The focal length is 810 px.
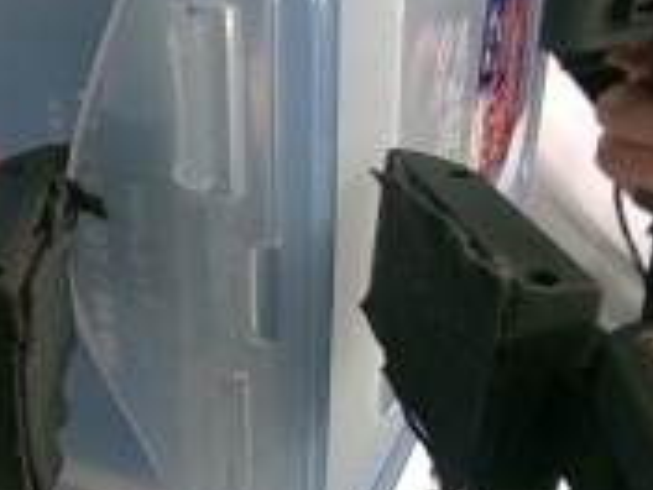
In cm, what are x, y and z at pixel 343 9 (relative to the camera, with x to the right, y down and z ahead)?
(0.2, -2.8, 9.7)

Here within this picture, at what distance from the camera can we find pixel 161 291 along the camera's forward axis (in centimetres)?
10.4

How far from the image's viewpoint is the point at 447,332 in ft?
0.295

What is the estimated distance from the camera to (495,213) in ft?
0.306

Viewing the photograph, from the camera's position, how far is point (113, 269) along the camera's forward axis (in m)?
0.109

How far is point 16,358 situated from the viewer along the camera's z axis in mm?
73

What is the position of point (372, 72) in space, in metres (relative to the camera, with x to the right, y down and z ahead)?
(0.006, -0.024, 0.114)

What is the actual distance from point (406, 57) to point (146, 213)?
0.059 meters

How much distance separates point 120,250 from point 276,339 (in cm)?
2.5

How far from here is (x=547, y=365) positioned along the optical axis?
0.082m

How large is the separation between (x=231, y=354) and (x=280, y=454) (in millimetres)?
16

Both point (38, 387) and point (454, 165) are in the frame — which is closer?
point (38, 387)

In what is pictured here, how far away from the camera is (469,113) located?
7.54 inches

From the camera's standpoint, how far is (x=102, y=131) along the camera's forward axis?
0.099 metres

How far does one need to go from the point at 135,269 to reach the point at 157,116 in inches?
0.91

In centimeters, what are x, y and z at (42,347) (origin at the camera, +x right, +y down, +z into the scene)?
(-3.0, 1.1, 8.1)

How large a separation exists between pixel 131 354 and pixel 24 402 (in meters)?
0.041

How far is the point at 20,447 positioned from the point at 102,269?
0.039 metres

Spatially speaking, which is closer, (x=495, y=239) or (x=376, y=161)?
(x=495, y=239)

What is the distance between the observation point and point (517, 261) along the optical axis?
0.084 m
